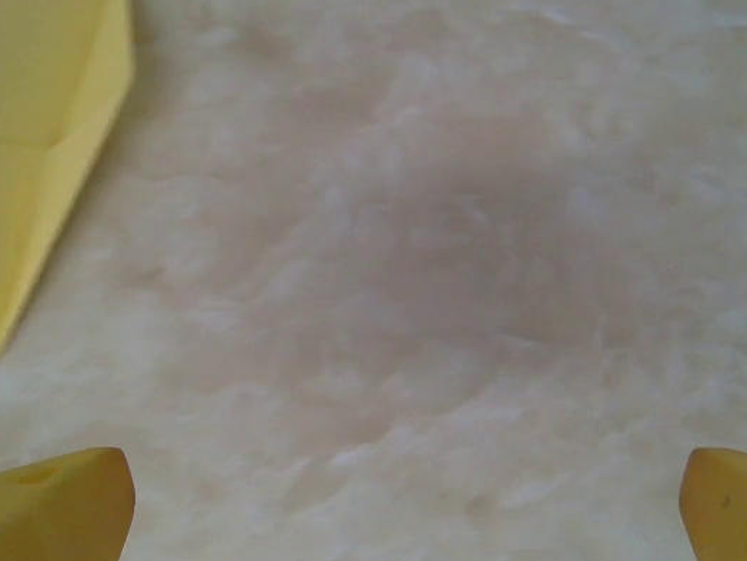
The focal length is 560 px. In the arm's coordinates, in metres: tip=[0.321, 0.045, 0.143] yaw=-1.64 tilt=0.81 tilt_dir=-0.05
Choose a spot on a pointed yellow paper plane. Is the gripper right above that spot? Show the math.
Pointed yellow paper plane: pixel (39, 20)
Going straight down, the gripper lands at: (414, 478)
Error right in the image: about -0.173 m
Error up in the image: about 0.200 m
Image right, in the arm's axes = (cos(yaw), sin(yaw)) = (cos(-1.64), sin(-1.64)) = (-0.069, -0.998)
Image up, in the arm's axes = (-sin(yaw), cos(yaw)) = (0.998, -0.069)
Move = error right * image right + error up * image up = -0.173 * (-0.069, -0.998) + 0.200 * (0.998, -0.069) = (0.212, 0.159) m
Goal = tip + move = (0.321, 0.045) + (0.212, 0.159) = (0.533, 0.204) m
Distance to move = sqrt(0.212^2 + 0.159^2) = 0.265 m
Lined up (within 0.02 m)? 0.265 >= 0.02, so no
